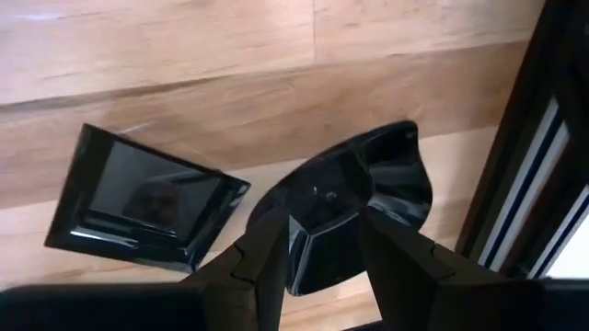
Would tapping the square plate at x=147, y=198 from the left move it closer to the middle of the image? yes
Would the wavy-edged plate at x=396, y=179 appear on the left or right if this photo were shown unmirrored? right
